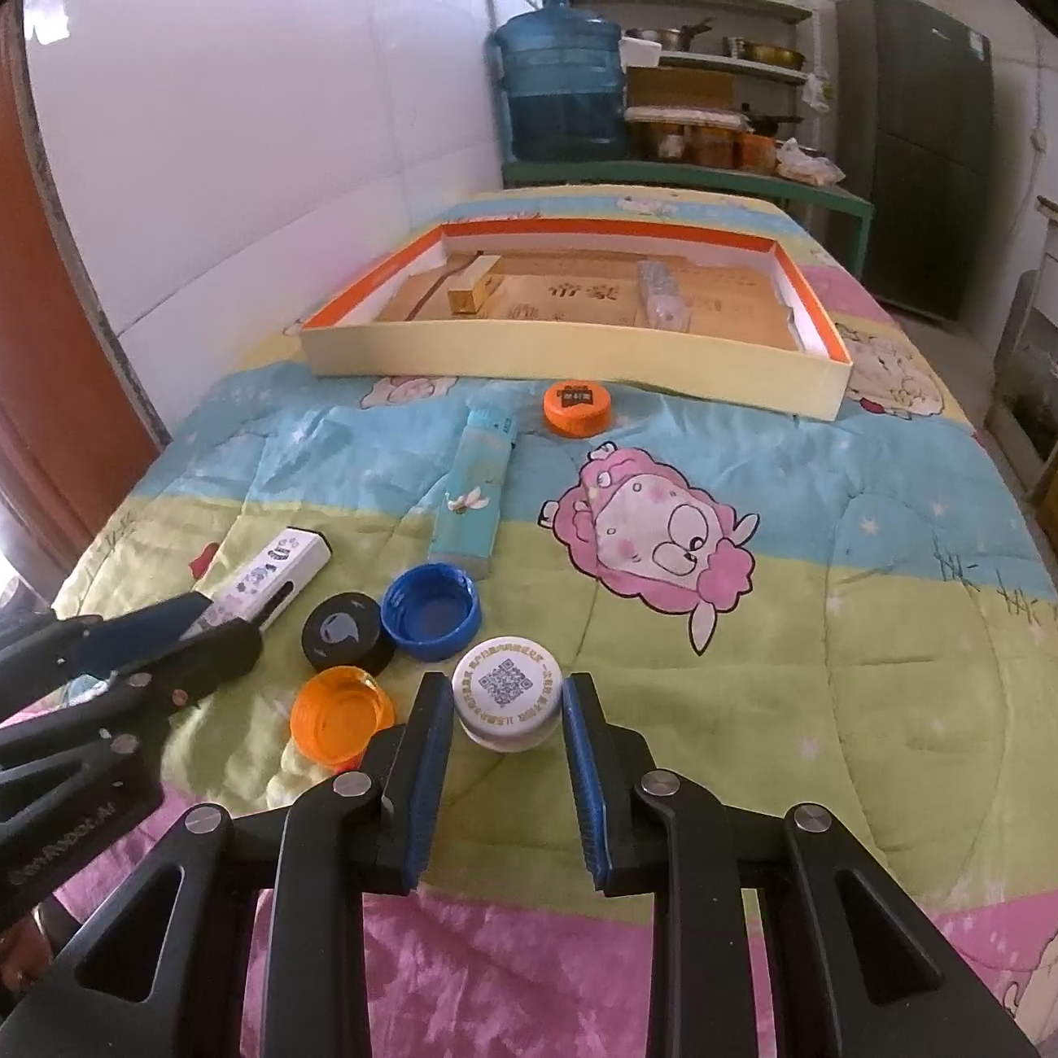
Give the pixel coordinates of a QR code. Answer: (509,684)
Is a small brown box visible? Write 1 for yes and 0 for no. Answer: 1
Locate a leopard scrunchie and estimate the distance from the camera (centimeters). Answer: I don't see any leopard scrunchie in this image.
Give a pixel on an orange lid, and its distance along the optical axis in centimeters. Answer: (577,406), 20.8 centimeters
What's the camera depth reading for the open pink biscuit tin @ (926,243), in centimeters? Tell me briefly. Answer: There isn't an open pink biscuit tin in this view.
